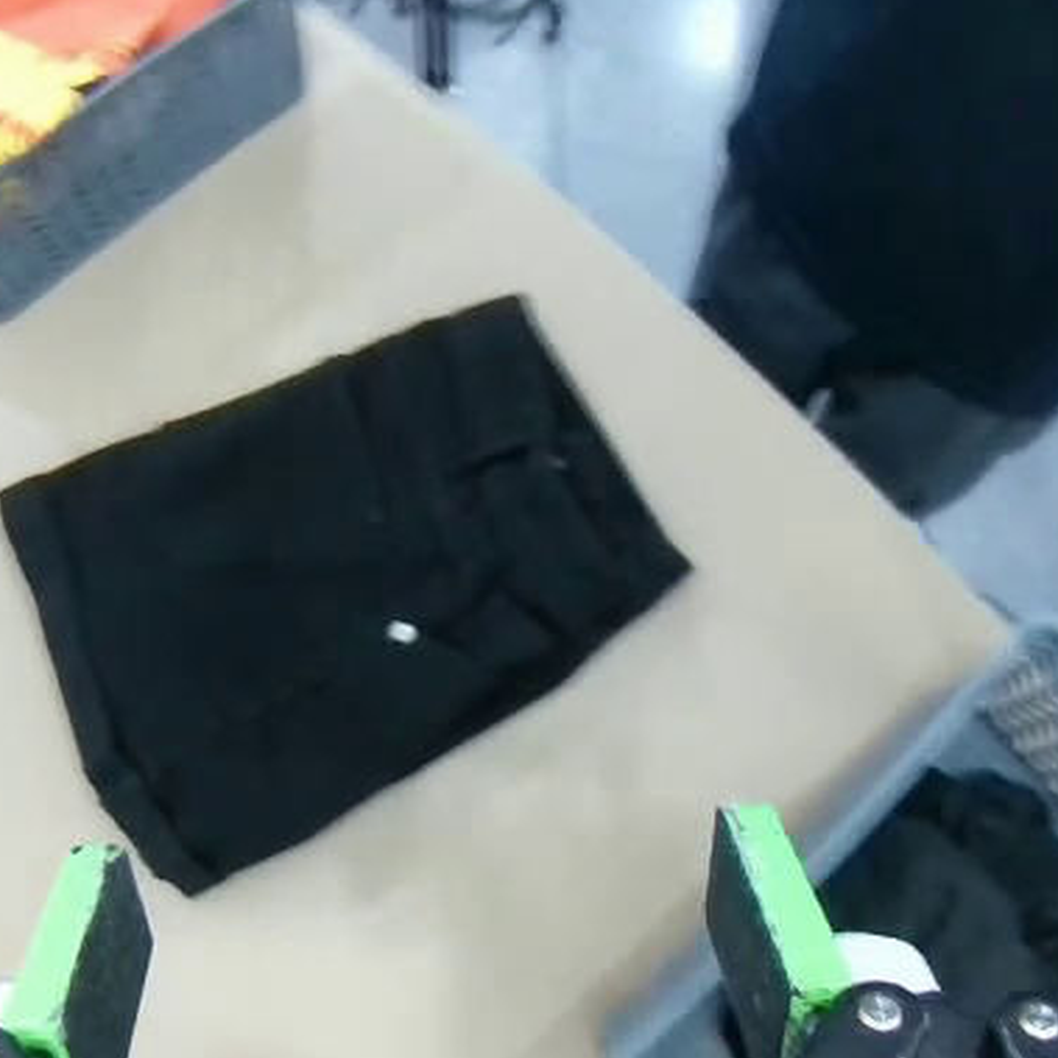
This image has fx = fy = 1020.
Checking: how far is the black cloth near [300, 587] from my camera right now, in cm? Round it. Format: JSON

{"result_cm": 52}

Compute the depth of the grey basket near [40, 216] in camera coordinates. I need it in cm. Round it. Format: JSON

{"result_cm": 55}

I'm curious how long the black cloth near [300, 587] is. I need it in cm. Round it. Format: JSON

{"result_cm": 32}

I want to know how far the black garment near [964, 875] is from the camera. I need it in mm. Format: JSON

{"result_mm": 403}

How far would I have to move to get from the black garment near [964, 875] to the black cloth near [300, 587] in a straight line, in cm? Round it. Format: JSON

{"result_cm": 35}

